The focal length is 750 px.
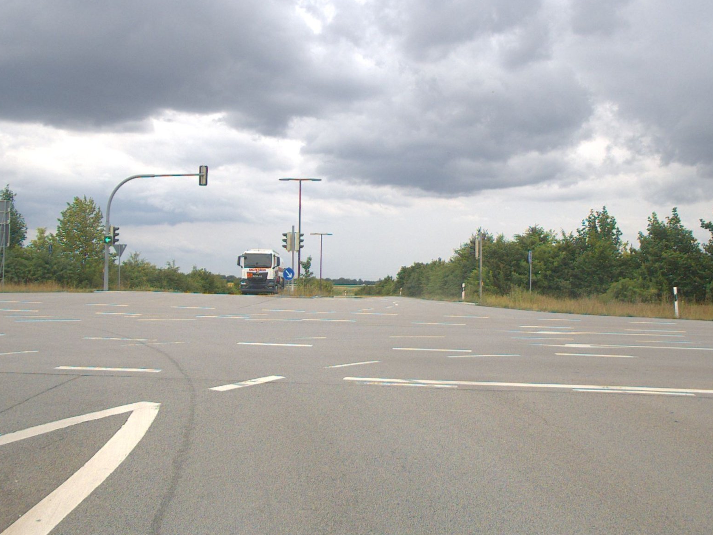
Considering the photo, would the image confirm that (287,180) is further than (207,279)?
No

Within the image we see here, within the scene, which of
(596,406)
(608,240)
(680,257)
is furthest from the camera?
(608,240)

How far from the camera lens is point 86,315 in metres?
20.5

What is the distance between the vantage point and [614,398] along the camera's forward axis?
29.6ft

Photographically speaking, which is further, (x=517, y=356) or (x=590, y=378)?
(x=517, y=356)

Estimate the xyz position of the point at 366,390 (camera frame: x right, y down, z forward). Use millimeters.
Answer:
(127, 1450, 9220)

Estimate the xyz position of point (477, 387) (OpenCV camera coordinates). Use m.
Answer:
(1.57, 1.49, 9.67)

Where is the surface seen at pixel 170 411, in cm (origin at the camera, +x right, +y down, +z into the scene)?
(-192, 141, 772)

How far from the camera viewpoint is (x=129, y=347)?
1315 cm

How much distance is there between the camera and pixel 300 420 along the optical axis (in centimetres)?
746

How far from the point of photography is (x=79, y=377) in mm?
9672

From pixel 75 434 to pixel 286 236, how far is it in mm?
33368

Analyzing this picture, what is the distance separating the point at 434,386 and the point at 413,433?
104 inches

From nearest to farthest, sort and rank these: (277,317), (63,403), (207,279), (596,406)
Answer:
(63,403) < (596,406) < (277,317) < (207,279)

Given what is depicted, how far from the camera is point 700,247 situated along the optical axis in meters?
41.5

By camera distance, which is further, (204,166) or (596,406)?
(204,166)

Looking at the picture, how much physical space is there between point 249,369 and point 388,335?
6059 mm

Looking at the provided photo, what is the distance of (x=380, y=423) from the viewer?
24.4 ft

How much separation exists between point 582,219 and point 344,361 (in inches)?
1360

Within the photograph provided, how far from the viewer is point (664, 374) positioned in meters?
11.3

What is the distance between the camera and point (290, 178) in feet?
148

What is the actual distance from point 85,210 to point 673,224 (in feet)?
112

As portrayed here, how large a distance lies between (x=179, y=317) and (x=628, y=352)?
11.5 meters
